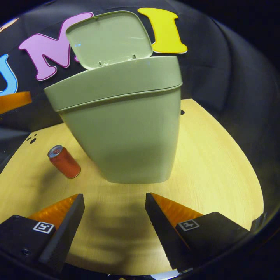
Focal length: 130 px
Depth estimate for pixel (104, 210), please. [m] No need to be exact.
=> about 0.24 meters
Determine whether the pale green bin seen at (128, 128) is positioned at a distance of less than 0.09 meters from the camera. Answer yes or no.
=> no
closer one? pixel (186, 135) / the red pop can seen at (64, 161)
=> the red pop can seen at (64, 161)
What is the depth value of pixel (84, 192)? [m] No need to be exact.
=> about 0.28 meters
pixel (144, 159) further than 0.091 meters from cam
Answer yes or no.
=> yes
Report the depth value at pixel (106, 171). [m] No need to be exact.
=> about 0.26 meters
Measured from the camera, is pixel (205, 139) farther than pixel (144, 77)? Answer yes or no.
=> yes
